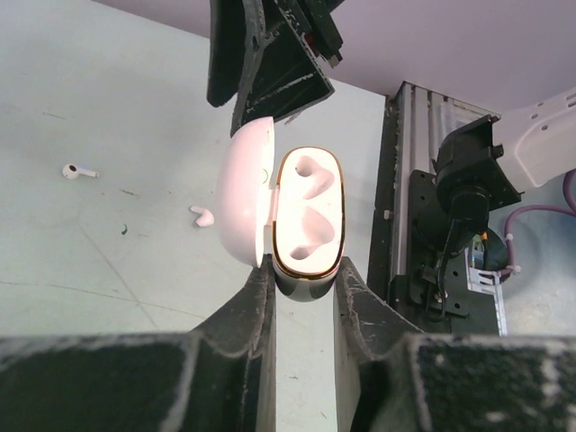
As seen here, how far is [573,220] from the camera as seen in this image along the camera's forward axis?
531 millimetres

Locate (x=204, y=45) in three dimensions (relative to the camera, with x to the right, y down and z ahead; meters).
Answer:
(-0.126, -0.260, 0.599)

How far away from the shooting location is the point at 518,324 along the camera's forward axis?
41.1 cm

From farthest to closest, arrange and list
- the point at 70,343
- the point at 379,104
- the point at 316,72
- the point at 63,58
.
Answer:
the point at 379,104, the point at 63,58, the point at 316,72, the point at 70,343

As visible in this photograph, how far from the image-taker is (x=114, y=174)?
1.411 feet

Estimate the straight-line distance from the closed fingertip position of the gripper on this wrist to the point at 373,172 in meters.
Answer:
0.383

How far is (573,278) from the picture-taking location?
0.466 m

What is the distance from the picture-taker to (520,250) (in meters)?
0.476

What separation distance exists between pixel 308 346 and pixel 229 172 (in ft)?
0.921

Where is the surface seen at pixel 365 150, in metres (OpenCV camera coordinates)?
(0.109, -0.091, 0.531)

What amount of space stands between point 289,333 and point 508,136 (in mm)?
263

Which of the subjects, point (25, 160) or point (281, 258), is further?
point (25, 160)

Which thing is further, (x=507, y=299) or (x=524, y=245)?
(x=524, y=245)

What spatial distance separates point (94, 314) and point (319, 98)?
0.851 ft

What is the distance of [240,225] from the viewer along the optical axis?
0.109 m

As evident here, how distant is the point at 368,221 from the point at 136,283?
25.8cm

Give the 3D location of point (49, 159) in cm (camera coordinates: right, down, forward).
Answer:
(-24.9, -5.9, 42.5)

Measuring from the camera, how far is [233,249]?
0.113 metres

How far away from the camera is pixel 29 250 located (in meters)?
0.364

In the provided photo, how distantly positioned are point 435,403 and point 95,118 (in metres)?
0.516

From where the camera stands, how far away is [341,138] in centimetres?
53.6

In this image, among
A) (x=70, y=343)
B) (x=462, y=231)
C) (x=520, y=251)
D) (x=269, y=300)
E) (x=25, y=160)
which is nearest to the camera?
(x=70, y=343)

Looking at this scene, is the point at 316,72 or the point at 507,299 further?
the point at 507,299

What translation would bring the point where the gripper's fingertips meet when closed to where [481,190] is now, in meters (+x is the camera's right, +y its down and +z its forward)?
(0.167, -0.041, 0.189)

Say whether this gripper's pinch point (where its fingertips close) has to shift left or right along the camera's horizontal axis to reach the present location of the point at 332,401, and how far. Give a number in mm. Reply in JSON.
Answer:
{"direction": "right", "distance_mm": 30}

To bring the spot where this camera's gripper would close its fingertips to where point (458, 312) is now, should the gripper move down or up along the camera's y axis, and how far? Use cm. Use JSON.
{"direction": "down", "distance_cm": 8.4}

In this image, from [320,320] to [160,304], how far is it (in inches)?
5.85
